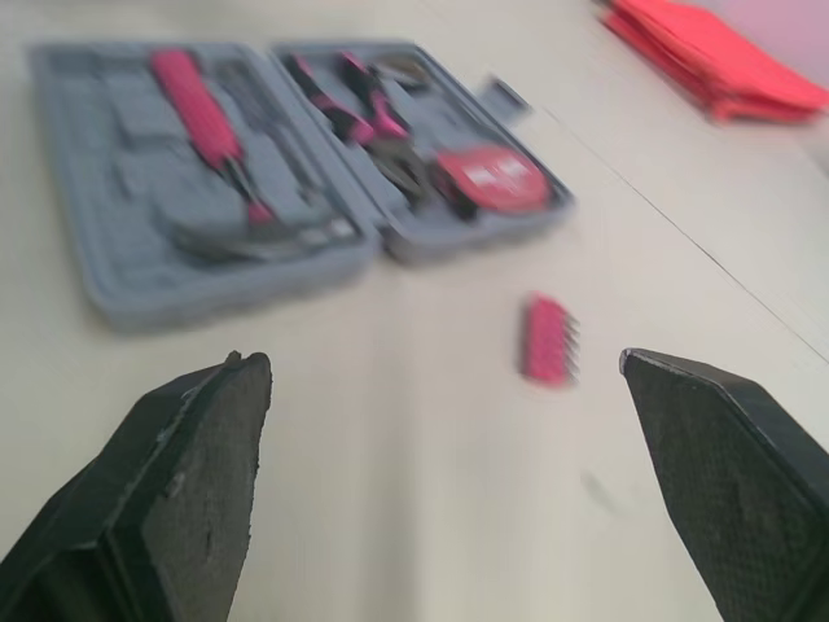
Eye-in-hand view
**how wide would u say the bit holder at (547, 340) is
(Unit: centimeters) Answer in JSON.**
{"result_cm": 2.6}

**What's the spatial distance between the bit holder at (547, 340) and the case at (194, 167), in centimeters? Answer in JSON.**
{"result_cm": 19.2}

**what depth is the bit holder at (547, 340) at
(Unit: centimeters) Answer in JSON.**
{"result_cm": 22.9}

